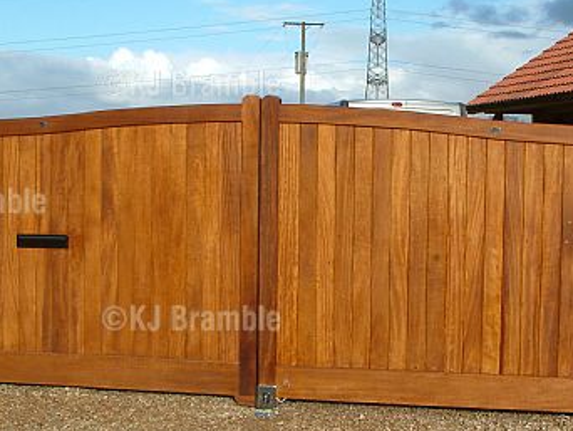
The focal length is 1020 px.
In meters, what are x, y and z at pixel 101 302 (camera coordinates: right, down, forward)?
(-1.31, 0.62, 7.17)

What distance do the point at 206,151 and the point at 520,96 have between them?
1338 centimetres

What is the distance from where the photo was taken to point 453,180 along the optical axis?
6.76 meters

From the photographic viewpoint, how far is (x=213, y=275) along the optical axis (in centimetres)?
697

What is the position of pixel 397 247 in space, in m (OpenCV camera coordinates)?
(0.75, 0.21, 6.80)

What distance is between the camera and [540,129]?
667cm

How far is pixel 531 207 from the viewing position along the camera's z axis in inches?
263

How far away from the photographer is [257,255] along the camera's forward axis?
6.84m

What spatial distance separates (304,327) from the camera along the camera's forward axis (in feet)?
22.5

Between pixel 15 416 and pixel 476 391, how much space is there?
3050 mm

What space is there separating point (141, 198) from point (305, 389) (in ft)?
5.74

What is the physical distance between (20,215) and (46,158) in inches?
17.9

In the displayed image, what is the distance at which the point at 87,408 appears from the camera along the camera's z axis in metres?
6.86

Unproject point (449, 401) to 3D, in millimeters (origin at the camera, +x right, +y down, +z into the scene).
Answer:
(1089, 1239, 6718)

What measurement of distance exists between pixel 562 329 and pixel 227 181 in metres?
2.44

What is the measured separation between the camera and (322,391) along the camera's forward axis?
6.82 metres

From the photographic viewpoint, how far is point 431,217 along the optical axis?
6.77 meters

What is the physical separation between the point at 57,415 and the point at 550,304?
334 centimetres
